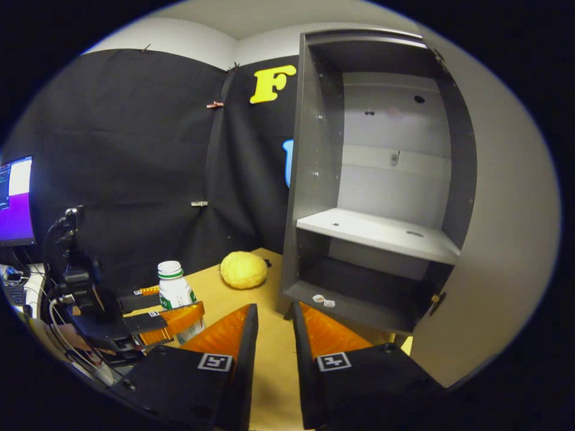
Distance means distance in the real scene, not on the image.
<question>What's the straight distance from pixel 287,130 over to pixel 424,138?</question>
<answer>approx. 0.615 m</answer>
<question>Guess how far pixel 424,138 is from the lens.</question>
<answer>approx. 0.430 m</answer>
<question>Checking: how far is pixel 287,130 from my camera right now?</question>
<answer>approx. 0.838 m</answer>
